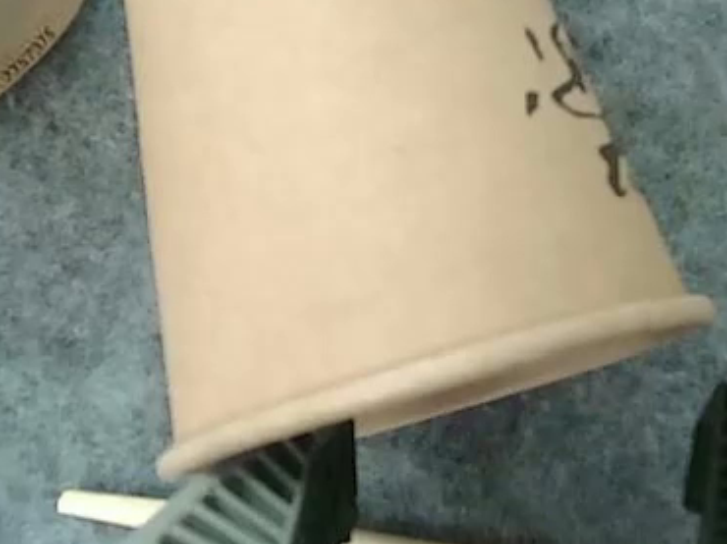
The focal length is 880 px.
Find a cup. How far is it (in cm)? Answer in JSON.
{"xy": [366, 134], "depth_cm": 10.0}
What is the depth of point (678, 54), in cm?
16.8
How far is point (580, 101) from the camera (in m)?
0.11
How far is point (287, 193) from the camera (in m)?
0.10
